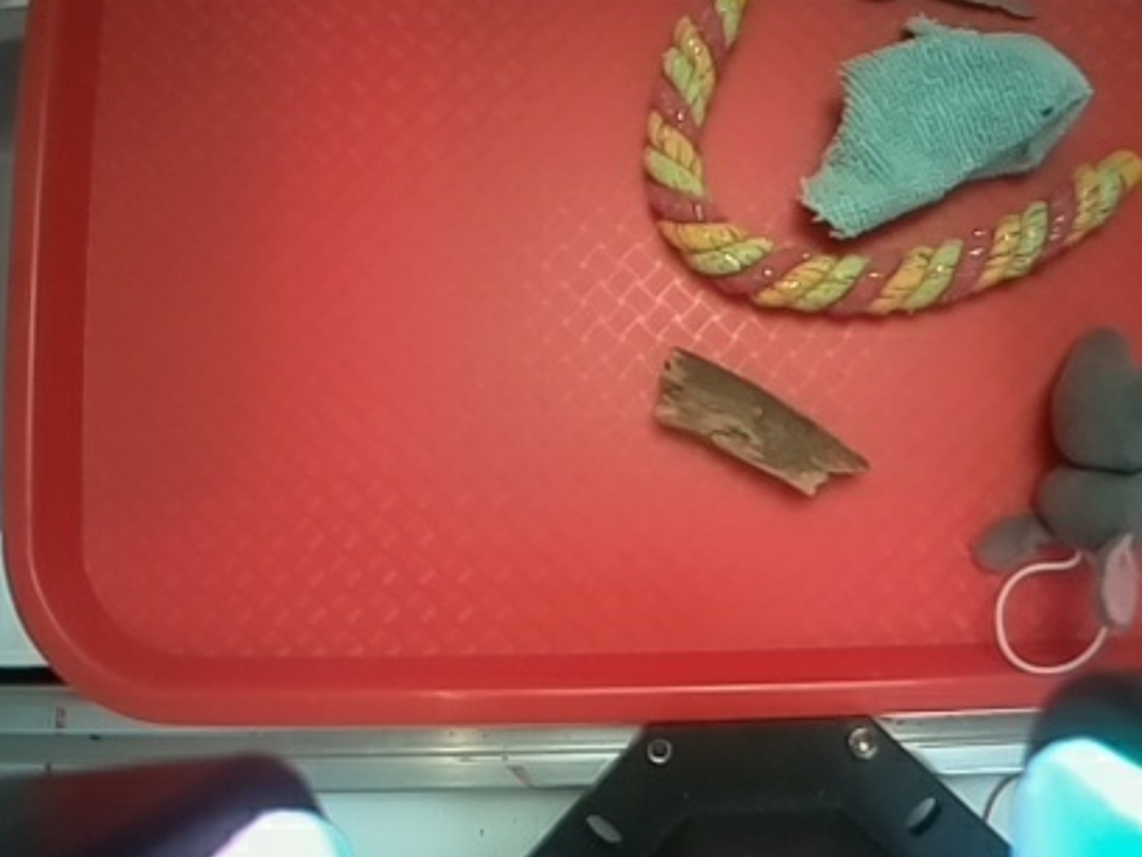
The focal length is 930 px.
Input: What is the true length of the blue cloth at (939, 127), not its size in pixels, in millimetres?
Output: 75 millimetres
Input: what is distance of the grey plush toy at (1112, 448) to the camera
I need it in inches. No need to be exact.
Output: 10 inches
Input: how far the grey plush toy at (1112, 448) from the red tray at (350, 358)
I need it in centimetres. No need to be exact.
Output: 23 centimetres
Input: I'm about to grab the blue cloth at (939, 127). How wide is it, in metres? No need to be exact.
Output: 0.05 metres
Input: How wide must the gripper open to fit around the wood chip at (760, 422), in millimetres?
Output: 23 millimetres
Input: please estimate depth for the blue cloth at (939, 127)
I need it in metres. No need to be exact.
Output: 0.27 metres
